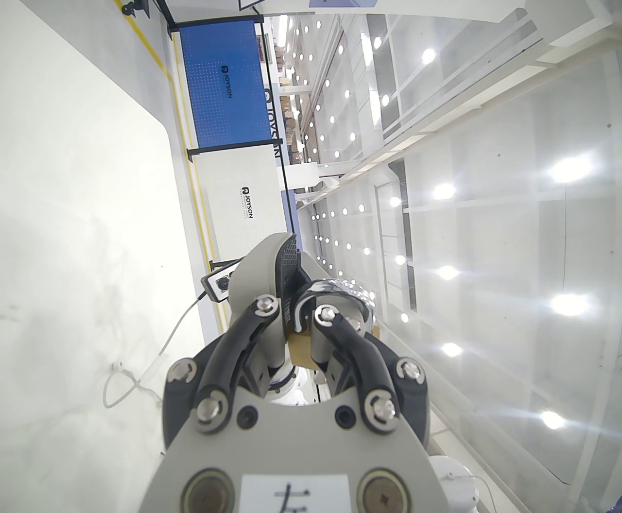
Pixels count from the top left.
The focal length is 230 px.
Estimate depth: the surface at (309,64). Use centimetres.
829.7 centimetres, roughly.
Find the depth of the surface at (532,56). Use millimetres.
Approximately 3801 millimetres.
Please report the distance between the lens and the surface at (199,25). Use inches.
Somewhere near 99.8 inches.
